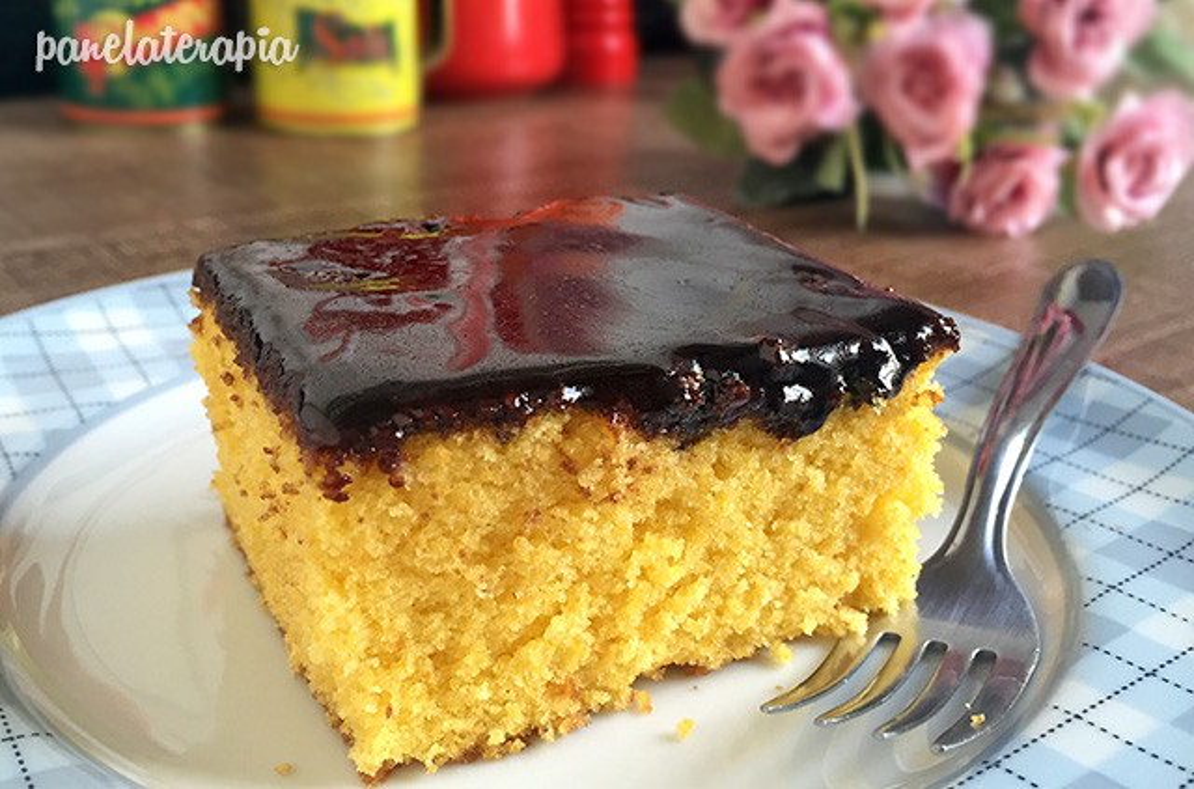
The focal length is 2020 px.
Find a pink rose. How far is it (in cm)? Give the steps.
Position in the image: (930, 84)
Endpoints: (909, 165), (950, 13)
Size in pixels = sqrt((950 - 909)**2 + (165 - 13)**2) = 157 px
Physical size ~ 3.3 cm
Depth = focal length * physical size / size in pixels = 2020 * 3.3 / 157 = 42.5 cm
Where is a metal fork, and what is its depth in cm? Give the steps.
Position in the image: (974, 556)
Endpoints: (892, 735), (1097, 262)
Size in pixels = sqrt((1097 - 892)**2 + (735 - 262)**2) = 516 px
Physical size ~ 7.8 cm
Depth = focal length * physical size / size in pixels = 2020 * 7.8 / 516 = 30.5 cm
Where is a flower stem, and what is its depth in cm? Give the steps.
Position in the image: (859, 176)
Endpoints: (853, 125), (864, 228)
Size in pixels = sqrt((864 - 853)**2 + (228 - 125)**2) = 104 px
Physical size ~ 2.3 cm
Depth = focal length * physical size / size in pixels = 2020 * 2.3 / 104 = 44.7 cm
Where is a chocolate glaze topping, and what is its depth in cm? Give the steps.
Position in the image: (558, 325)
Endpoints: (200, 297), (956, 331)
Size in pixels = sqrt((956 - 200)**2 + (331 - 297)**2) = 757 px
Physical size ~ 10.6 cm
Depth = focal length * physical size / size in pixels = 2020 * 10.6 / 757 = 28.3 cm
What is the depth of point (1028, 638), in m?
0.293
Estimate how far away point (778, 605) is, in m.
0.299
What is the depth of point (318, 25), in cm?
49.6
